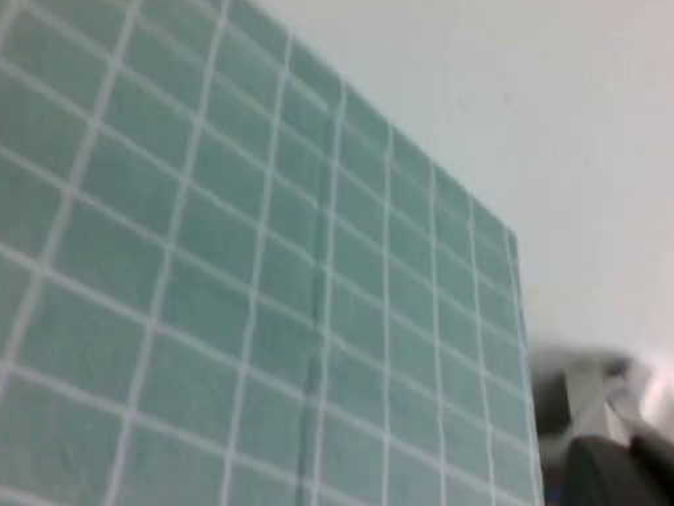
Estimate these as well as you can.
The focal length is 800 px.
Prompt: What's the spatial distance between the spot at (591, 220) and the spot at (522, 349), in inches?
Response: About 4.9 inches.

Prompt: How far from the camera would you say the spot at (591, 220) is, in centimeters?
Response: Looks like 66.9 centimeters.

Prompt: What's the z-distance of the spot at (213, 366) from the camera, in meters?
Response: Maybe 0.348 meters.

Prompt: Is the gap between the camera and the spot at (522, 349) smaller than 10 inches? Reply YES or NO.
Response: NO

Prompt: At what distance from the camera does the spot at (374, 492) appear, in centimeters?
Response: It's about 41.0 centimeters away.

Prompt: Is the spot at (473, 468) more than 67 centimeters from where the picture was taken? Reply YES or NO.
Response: NO

